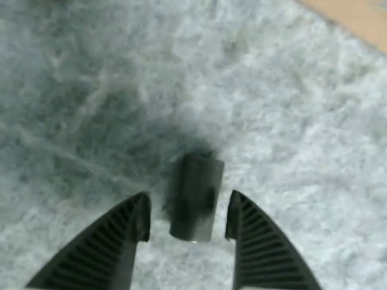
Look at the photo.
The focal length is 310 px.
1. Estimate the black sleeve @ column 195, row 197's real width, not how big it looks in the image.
0.7in
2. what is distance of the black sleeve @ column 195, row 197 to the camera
4.8in
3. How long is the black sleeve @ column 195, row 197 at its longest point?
1.3in
